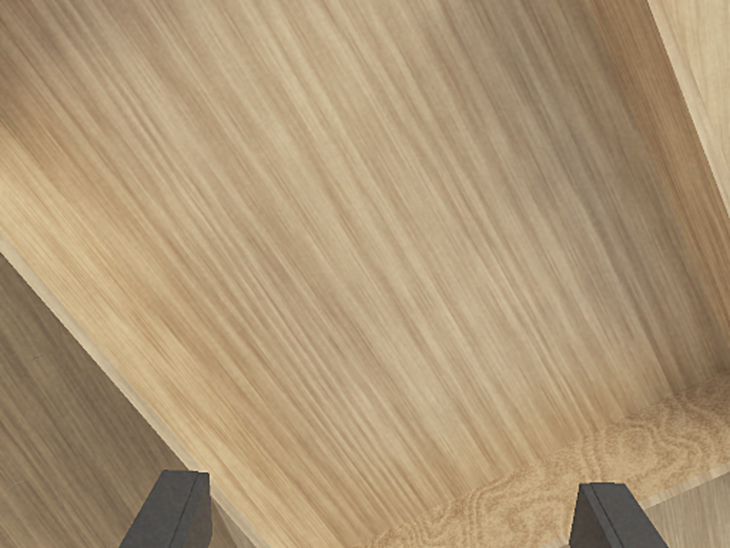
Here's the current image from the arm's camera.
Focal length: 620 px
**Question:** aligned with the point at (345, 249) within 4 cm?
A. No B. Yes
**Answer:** B. Yes

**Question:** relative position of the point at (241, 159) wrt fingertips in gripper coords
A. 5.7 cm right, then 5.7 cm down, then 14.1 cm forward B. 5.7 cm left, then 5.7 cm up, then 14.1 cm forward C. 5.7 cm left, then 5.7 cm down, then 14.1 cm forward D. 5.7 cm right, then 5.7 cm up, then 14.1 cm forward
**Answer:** B. 5.7 cm left, then 5.7 cm up, then 14.1 cm forward

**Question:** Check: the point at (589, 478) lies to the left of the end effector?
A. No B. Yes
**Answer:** A. No

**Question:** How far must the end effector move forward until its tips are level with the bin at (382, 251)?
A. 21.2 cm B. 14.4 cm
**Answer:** B. 14.4 cm

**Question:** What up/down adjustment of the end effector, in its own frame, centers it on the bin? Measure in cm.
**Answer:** 1.6 cm up.

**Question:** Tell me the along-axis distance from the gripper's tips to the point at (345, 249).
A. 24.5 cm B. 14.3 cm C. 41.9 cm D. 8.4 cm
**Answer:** B. 14.3 cm

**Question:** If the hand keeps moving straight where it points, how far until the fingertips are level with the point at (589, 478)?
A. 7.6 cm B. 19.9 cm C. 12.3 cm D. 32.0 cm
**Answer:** C. 12.3 cm

